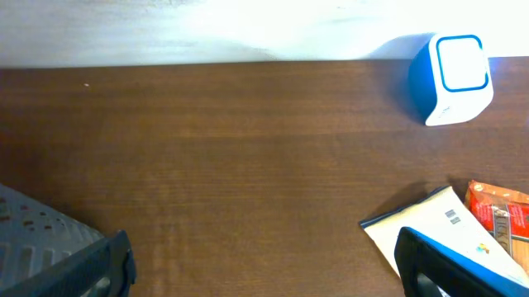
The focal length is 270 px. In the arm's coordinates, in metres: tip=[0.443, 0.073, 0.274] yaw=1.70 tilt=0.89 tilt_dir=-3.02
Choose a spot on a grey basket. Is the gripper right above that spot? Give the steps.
Grey basket: pixel (43, 235)
Spot straight below the gripper: (262, 265)
Error right in the picture ≈ -0.181 m
Error up in the picture ≈ 0.015 m
Picture right, in the arm's axes = (cos(yaw), sin(yaw)) = (cos(1.70), sin(1.70)) = (-0.129, 0.992)
Picture up, in the arm's axes = (-sin(yaw), cos(yaw)) = (-0.992, -0.129)
Move = error right × picture right + error up × picture up = -0.181 × (-0.129, 0.992) + 0.015 × (-0.992, -0.129) = (0.008, -0.181) m
Target = tip + move = (0.443, 0.073) + (0.008, -0.181) = (0.451, -0.108) m
Length of the move = √(0.008² + (-0.181)²) = 0.181 m
Lined up (within 0.02 m)? 0.181 ≥ 0.02, so no
